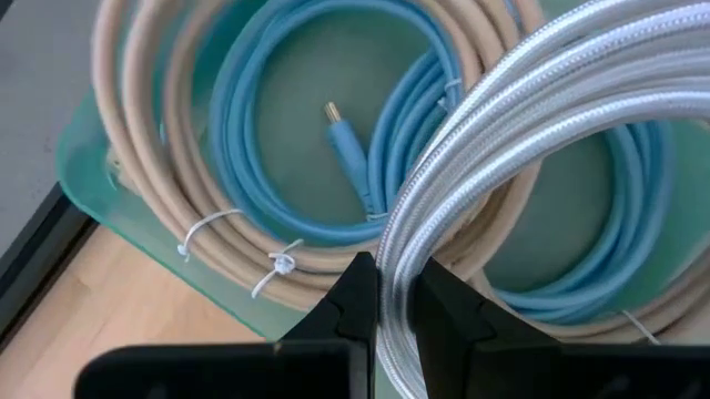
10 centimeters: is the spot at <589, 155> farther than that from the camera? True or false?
true
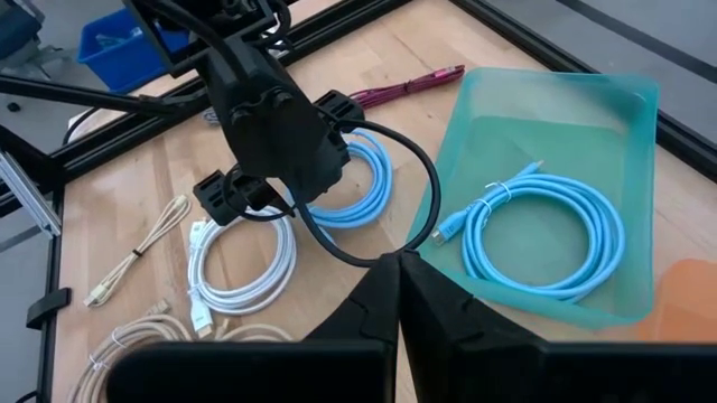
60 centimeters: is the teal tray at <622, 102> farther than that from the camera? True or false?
false
